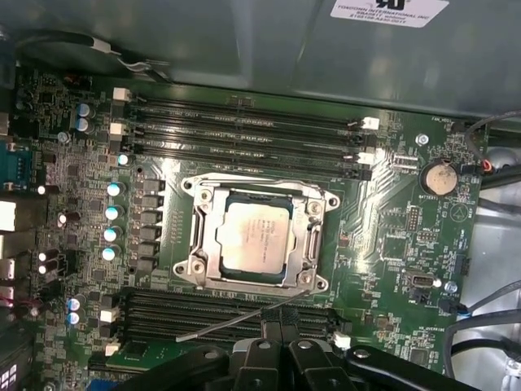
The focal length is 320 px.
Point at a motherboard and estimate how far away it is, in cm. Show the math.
Location: (203, 204)
Endpoints: (34, 229), (464, 274)
Span in the image = sqrt((464 - 34)^2 + (274 - 229)^2) = 432 px
True span ≈ 28.8 cm
Distance from the camera = focal length * true span / span in the image = 320 * 28.8 / 432 = 21.3 cm
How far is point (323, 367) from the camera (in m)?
0.096
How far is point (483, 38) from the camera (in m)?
0.106
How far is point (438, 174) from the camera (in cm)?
20.5
